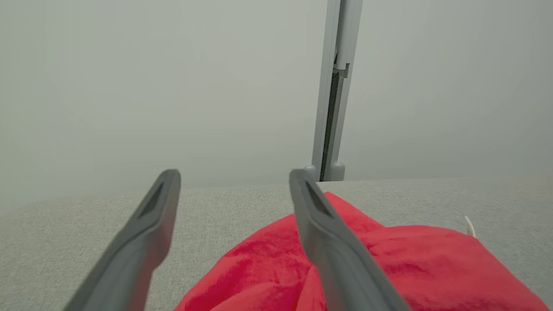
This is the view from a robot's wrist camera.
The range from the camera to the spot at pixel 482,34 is 29.6 inches.
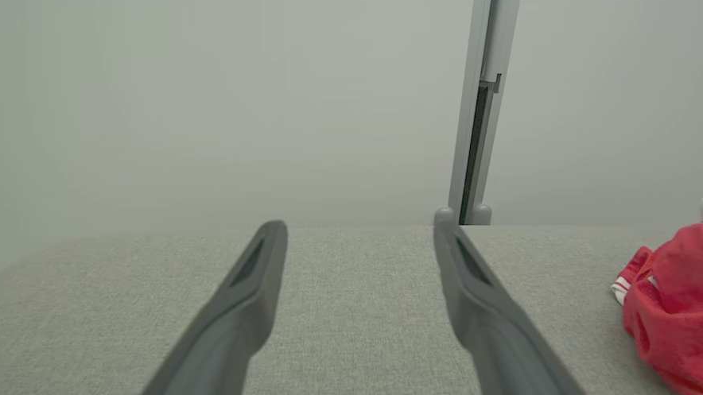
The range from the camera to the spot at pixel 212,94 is 27.2 inches.
